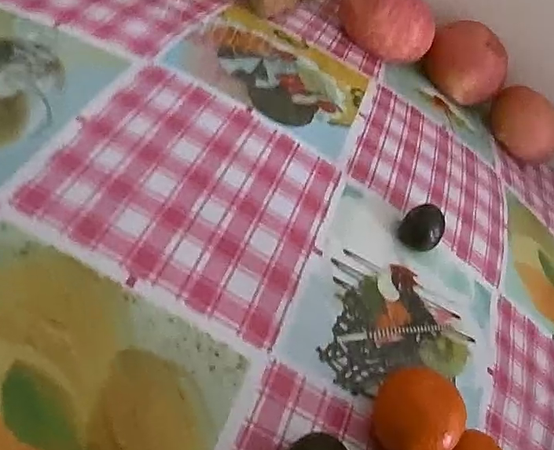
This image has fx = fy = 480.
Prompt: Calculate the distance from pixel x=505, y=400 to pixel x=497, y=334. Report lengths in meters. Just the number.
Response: 0.040

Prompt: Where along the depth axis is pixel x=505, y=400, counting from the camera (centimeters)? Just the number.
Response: 23.7

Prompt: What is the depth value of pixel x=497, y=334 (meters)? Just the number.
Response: 0.261

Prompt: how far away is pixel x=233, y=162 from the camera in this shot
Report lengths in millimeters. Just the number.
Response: 237

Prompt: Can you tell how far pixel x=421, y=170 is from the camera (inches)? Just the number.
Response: 12.1

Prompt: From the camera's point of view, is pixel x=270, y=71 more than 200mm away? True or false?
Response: True.

